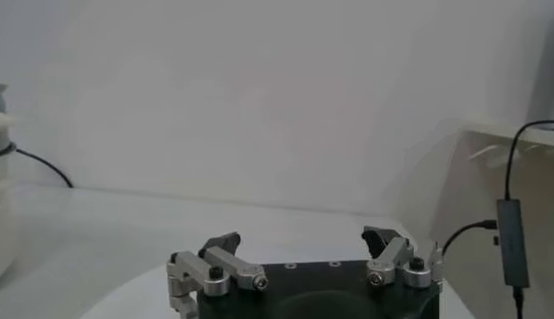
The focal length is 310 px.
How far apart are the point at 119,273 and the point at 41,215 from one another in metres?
0.265

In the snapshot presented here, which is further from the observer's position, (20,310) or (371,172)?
(371,172)

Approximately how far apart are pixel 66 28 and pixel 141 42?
155 mm

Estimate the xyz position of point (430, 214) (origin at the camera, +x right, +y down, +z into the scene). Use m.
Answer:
(0.325, 0.117, 0.632)

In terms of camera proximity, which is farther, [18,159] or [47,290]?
[18,159]

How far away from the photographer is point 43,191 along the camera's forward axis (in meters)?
0.652

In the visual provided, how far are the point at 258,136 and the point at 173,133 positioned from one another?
7.04 inches

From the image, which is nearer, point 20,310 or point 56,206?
point 20,310

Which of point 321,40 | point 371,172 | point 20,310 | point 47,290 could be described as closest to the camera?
point 20,310

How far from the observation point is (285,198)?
2.161 feet

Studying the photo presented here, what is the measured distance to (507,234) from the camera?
1.348 ft

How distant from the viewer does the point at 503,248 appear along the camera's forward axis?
413 millimetres

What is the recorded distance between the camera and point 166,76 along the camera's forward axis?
2.044 ft

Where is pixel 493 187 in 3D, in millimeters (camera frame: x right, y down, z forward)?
(404, 53, 552)

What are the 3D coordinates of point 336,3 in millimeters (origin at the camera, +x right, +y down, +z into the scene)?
(110, -285, 557)

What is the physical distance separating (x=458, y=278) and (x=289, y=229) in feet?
1.199

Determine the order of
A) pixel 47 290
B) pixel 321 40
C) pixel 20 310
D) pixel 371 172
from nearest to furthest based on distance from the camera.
1. pixel 20 310
2. pixel 47 290
3. pixel 321 40
4. pixel 371 172

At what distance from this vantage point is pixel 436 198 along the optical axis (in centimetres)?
62.4

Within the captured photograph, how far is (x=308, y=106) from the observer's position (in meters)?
0.607

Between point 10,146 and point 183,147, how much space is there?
324 millimetres

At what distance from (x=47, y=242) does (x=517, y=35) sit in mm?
850

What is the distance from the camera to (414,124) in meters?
0.594

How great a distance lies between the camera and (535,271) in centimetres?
50.0
